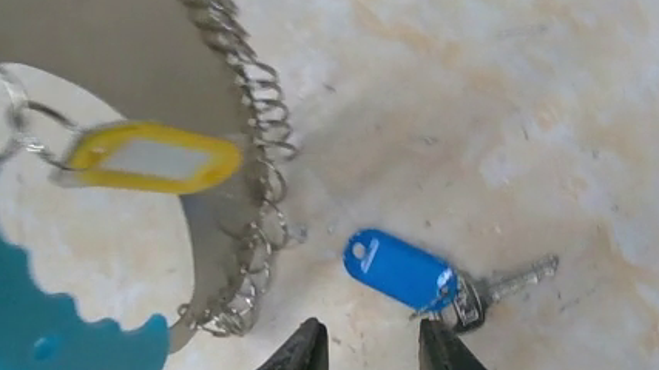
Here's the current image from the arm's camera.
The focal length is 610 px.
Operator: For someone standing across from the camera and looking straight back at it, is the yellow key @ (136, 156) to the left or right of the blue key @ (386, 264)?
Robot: Right.
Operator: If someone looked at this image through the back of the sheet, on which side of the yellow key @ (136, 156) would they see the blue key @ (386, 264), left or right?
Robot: Left.
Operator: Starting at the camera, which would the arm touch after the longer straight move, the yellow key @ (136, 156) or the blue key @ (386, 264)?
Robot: The blue key.
